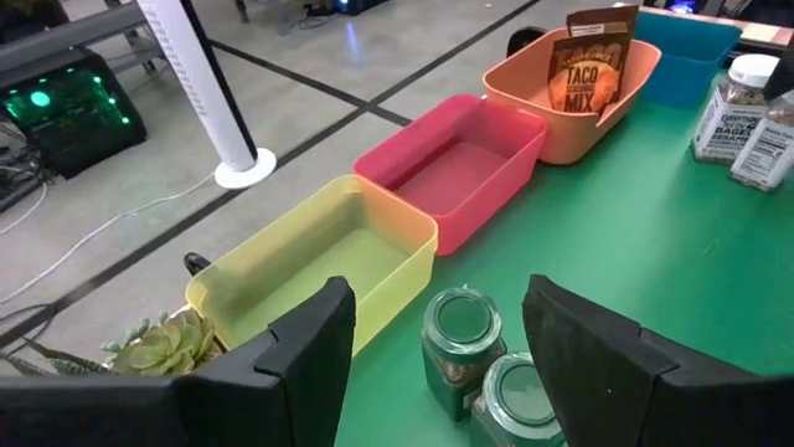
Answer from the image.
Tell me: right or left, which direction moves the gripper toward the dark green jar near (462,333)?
right
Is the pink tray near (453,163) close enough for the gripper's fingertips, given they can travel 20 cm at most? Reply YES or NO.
NO.
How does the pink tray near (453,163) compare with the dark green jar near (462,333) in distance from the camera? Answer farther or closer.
farther
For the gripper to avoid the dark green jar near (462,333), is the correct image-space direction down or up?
up
